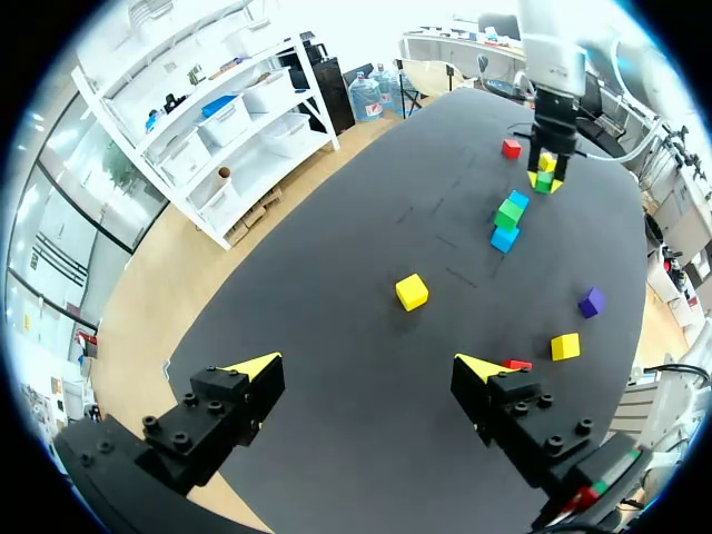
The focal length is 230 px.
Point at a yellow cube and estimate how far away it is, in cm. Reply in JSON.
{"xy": [412, 289], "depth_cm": 27.7}
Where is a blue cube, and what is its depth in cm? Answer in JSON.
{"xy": [503, 239], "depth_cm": 28.6}
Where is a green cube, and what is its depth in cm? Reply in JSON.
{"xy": [510, 211], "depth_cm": 26.4}
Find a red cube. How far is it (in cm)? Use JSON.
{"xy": [510, 147], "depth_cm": 36.1}
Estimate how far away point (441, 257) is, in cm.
32.0
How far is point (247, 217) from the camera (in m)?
1.471
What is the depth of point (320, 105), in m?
1.304
